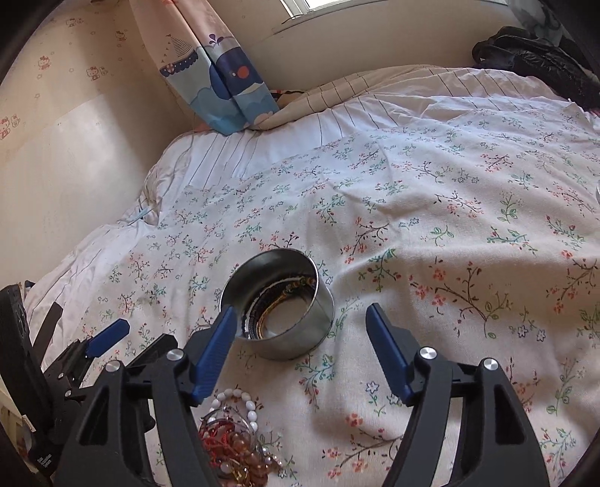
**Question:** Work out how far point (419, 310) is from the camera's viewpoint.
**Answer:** Approximately 5.9 inches

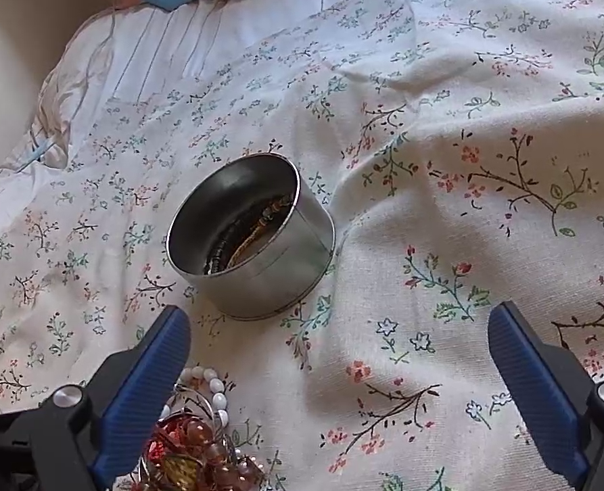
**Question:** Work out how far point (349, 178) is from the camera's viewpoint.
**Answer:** Approximately 10.3 inches

